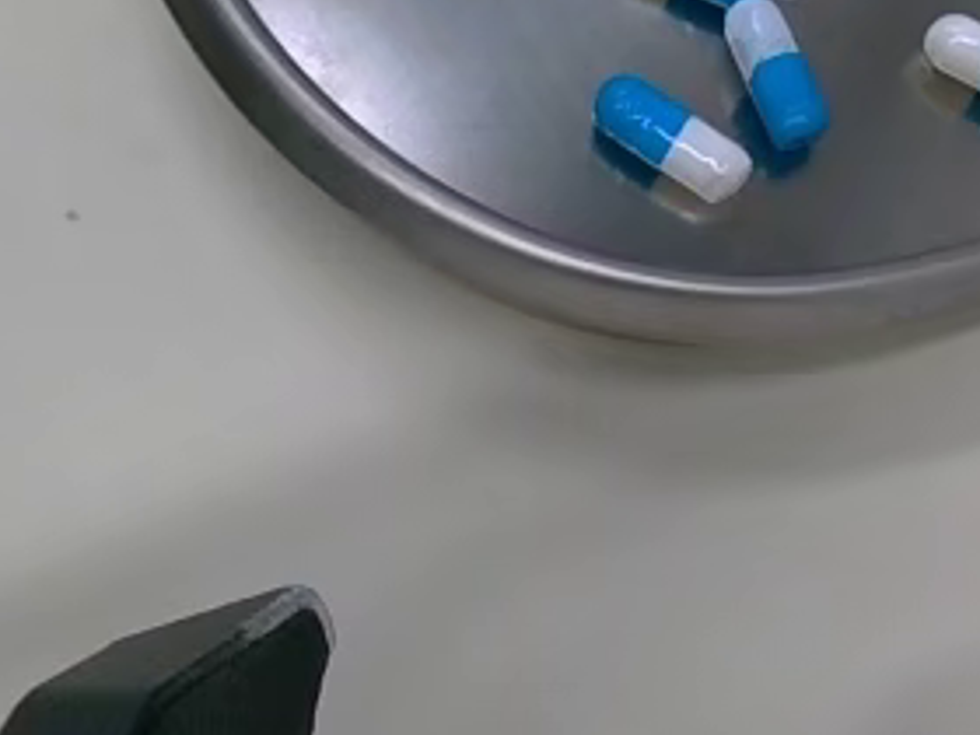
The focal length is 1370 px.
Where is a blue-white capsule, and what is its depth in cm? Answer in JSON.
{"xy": [638, 120], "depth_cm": 15.5}
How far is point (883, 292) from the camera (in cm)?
14.6
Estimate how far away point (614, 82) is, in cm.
15.7
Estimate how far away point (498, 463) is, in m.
0.144
